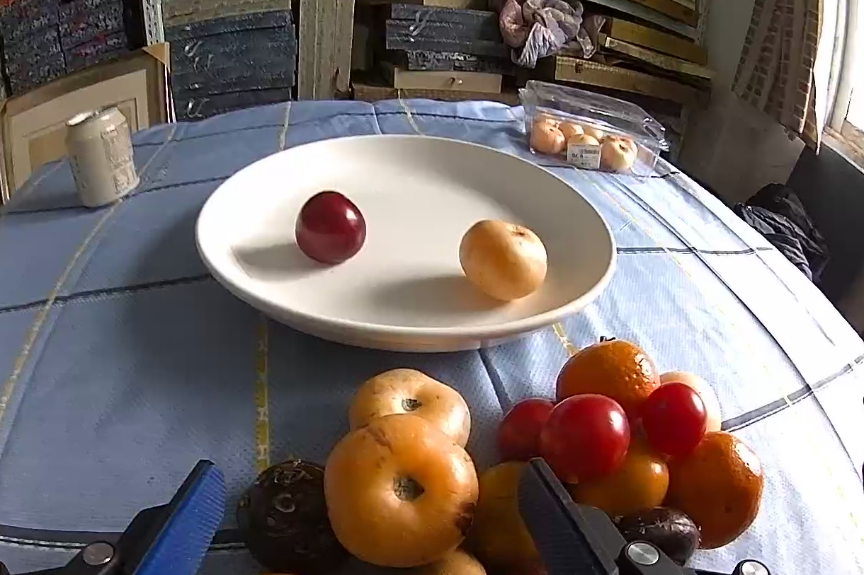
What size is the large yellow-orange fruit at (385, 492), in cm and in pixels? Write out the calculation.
Actual size: about 4.1 cm
Edge pixels: (326, 500), (476, 480)
Apparent size = sqrt((476 - 326)^2 + (500 - 480)^2) = 151 px
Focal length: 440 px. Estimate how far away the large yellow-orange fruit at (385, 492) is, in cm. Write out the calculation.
Distance from the camera = focal length * actual size / apparent size = 440 * 4.1 / 151 = 11.9 cm
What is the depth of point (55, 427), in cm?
17.2
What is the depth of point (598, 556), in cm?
6.8
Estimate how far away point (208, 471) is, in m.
0.106
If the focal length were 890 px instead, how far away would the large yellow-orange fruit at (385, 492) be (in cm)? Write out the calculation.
Distance from the camera = focal length * actual size / apparent size = 890 * 4.1 / 151 = 24.2 cm
